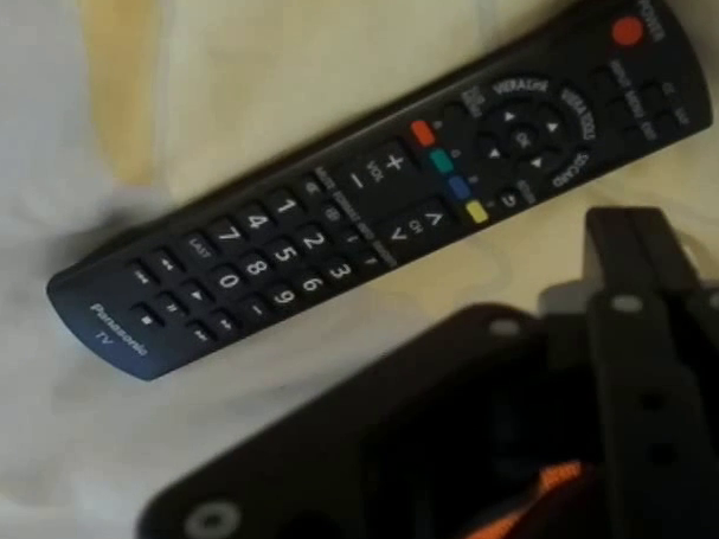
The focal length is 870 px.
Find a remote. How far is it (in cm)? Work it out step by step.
Pixel: (383, 184)
Edges: (73, 333), (689, 42)
Size in pixels = sqrt((689 - 73)^2 + (333 - 42)^2) = 681 px
Real size: about 21.0 cm
Depth = focal length * real size / size in pixels = 870 * 21.0 / 681 = 26.8 cm
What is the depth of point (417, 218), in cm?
25.8
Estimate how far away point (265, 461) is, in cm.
9.3
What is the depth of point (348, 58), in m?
0.239
